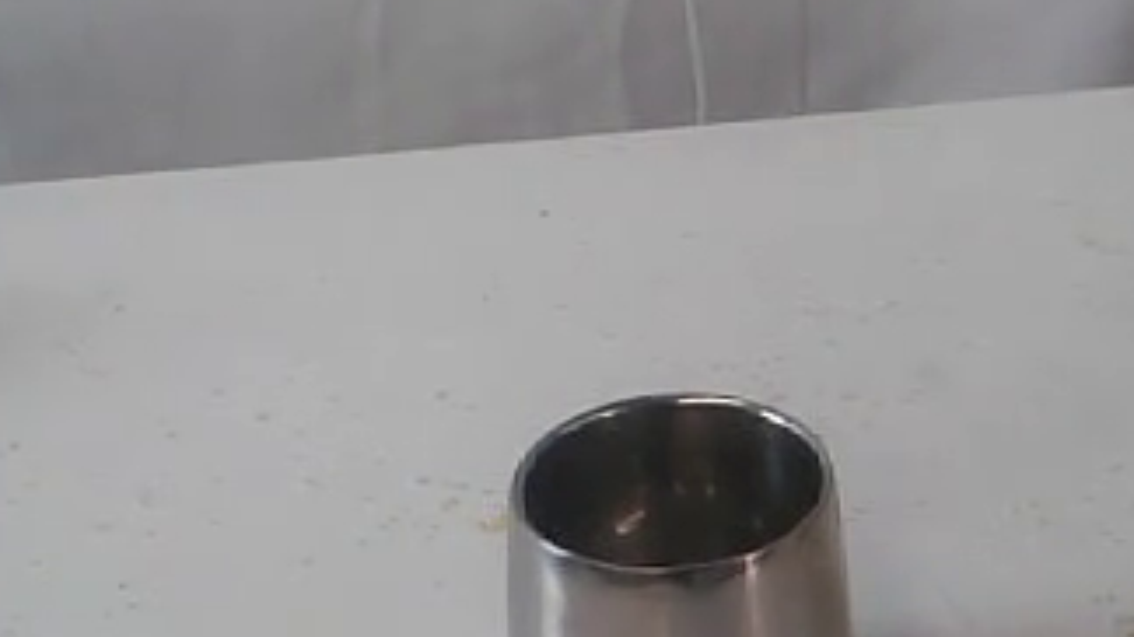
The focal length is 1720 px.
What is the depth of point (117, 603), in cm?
45.4
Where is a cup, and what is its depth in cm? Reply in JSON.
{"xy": [673, 519], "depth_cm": 38.6}
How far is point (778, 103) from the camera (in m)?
0.79
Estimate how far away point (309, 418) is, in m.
0.54
